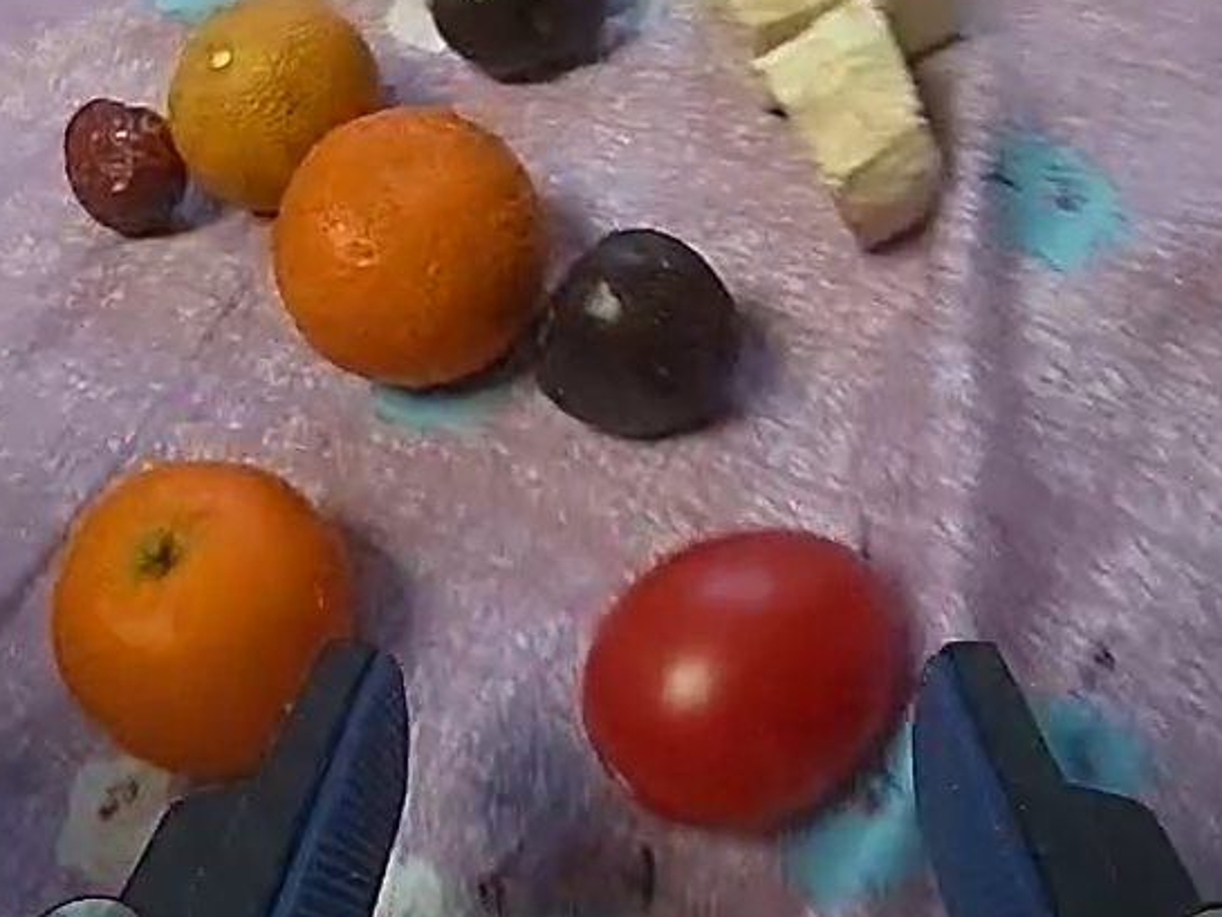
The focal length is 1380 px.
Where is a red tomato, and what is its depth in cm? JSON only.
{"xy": [747, 667], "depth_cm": 12.2}
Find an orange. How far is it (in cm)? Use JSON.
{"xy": [200, 597], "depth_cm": 13.5}
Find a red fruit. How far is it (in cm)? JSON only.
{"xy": [124, 171], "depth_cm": 19.6}
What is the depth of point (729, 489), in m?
0.161
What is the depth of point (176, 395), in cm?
18.4
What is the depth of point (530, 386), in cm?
17.5
